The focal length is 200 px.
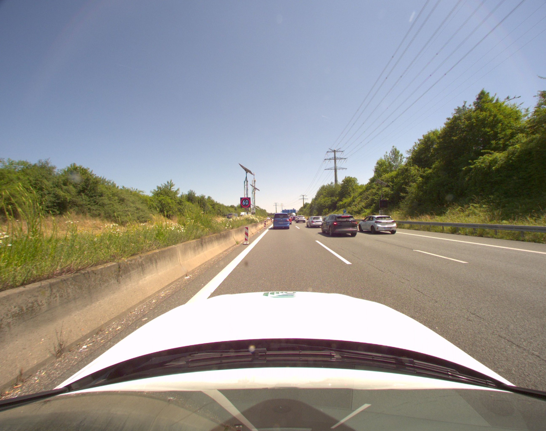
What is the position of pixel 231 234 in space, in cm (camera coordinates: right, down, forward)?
(-241, 109, 1087)

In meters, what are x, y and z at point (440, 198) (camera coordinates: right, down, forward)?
(18.70, -1.76, 23.34)

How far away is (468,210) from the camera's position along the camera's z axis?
18083 mm

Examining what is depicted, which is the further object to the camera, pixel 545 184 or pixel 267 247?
pixel 545 184

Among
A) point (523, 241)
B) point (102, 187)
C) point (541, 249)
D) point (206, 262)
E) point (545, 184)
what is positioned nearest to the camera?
point (206, 262)

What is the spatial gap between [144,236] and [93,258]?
1481 millimetres

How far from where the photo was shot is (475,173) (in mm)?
19576

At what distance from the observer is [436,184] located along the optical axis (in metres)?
23.1

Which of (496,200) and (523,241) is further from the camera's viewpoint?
(496,200)

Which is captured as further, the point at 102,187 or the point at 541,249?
the point at 102,187

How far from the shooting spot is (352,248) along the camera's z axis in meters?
9.13

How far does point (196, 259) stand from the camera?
20.2 ft

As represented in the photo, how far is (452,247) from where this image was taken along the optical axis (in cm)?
888

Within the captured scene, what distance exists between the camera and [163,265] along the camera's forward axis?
455cm

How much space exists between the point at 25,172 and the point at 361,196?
183ft

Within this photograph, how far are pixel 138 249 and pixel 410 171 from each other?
1392 inches

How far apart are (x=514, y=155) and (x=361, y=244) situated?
697 inches

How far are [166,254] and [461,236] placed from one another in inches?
641

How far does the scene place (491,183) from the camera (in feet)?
61.7

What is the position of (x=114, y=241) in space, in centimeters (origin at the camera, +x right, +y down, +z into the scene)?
(-300, 49, 379)

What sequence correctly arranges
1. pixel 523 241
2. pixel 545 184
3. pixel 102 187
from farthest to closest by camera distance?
pixel 102 187, pixel 545 184, pixel 523 241

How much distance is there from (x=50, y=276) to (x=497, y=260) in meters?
10.4

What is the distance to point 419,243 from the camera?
10.4 m
